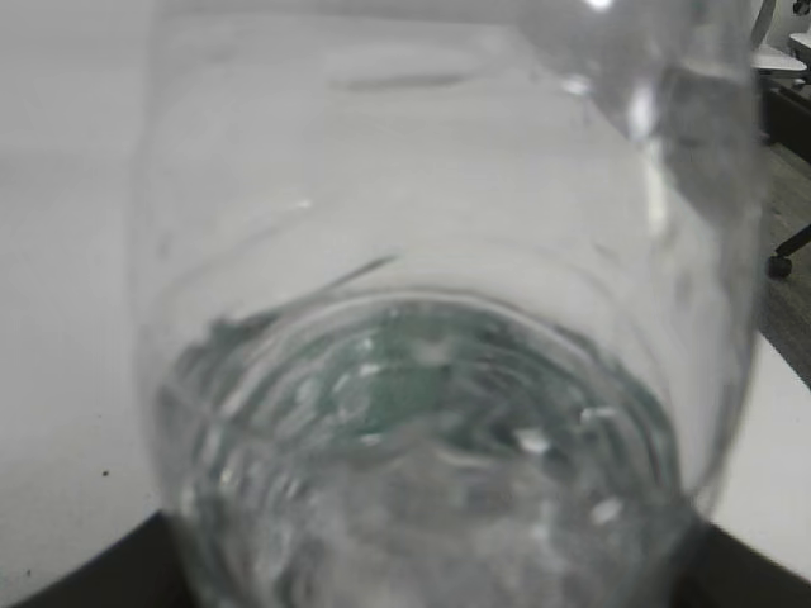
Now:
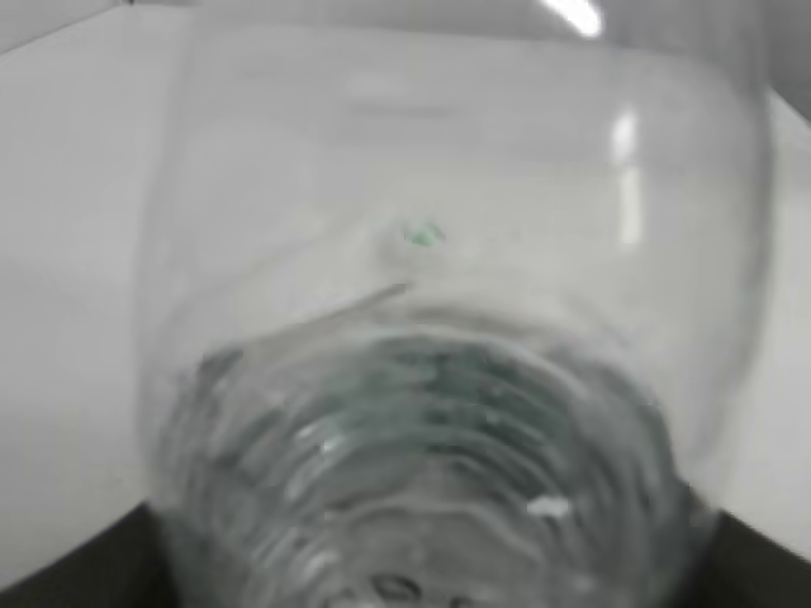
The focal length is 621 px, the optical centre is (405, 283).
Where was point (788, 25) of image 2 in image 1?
out of view
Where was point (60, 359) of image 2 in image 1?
out of view
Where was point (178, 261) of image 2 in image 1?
out of view
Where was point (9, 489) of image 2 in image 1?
out of view
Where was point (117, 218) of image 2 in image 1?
out of view
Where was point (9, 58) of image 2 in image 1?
out of view
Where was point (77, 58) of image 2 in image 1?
out of view
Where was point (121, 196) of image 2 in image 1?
out of view
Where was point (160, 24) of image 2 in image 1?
out of view
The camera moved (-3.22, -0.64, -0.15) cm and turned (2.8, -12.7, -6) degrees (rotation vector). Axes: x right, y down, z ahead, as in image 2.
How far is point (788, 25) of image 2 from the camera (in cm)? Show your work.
Same point in image 1: out of view, so can't triangulate
Depth ≈ 60.4 cm
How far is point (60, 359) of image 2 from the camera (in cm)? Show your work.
Same point in image 1: out of view, so can't triangulate
Depth ≈ 22.7 cm
